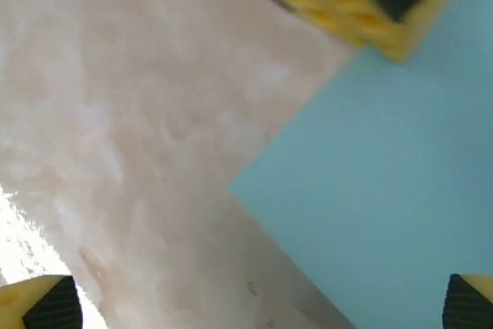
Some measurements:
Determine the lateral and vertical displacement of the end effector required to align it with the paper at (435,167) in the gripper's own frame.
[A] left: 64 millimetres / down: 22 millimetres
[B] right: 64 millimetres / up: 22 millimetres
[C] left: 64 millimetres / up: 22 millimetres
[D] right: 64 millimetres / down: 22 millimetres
[D]

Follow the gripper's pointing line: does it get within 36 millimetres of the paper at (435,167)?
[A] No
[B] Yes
[A]

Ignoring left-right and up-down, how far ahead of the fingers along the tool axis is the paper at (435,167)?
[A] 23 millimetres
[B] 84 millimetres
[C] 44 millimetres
[B]

